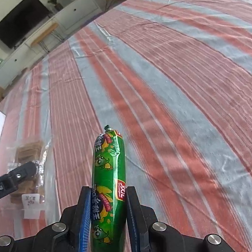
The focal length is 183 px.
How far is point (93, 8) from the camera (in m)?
2.141
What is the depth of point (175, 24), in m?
0.265
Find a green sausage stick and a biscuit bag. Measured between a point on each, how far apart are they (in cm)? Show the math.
Green sausage stick: at (109, 191), depth ~ 10.6 cm
Biscuit bag: at (28, 152), depth ~ 29.6 cm
Gap across the image ~ 13.6 cm
Depth gap = 29.6 - 10.6 = 19.0 cm
Distance = sqrt(gap across the image**2 + depth gap**2) = sqrt(13.6**2 + 19.0**2) = 23.4 cm
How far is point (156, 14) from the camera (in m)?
0.322
